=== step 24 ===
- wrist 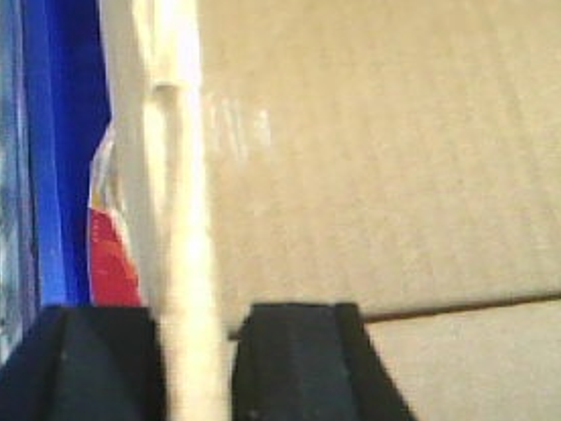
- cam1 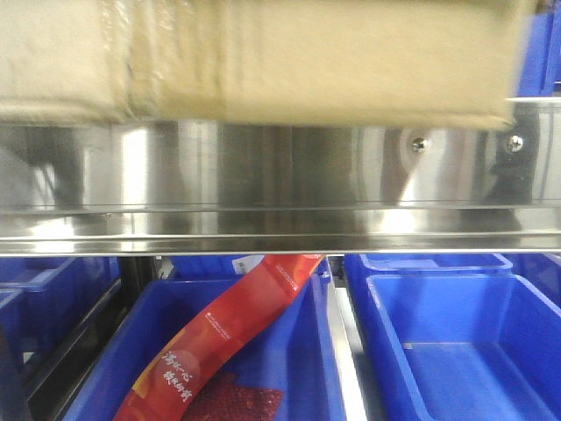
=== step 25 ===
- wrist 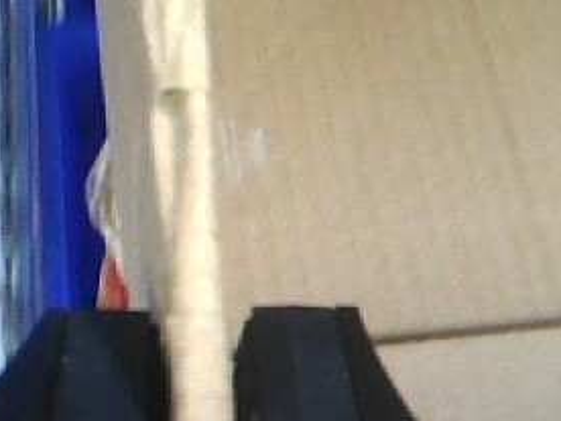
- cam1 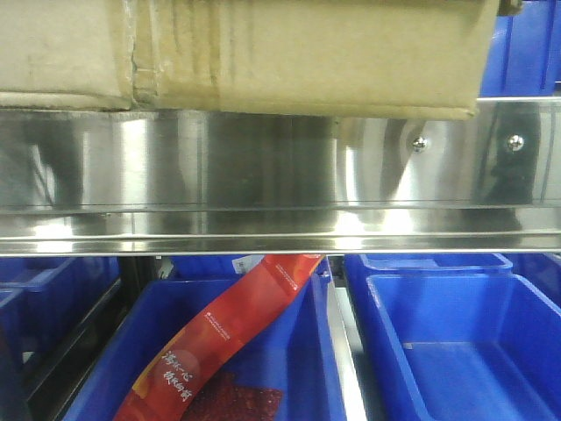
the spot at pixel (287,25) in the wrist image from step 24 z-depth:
33 cm.
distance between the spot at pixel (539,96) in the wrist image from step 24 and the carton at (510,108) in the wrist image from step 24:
1 cm.
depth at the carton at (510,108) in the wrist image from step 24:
33 cm.
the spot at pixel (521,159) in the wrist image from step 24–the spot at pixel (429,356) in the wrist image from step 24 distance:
7 cm.
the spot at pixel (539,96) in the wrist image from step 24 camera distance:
34 cm.
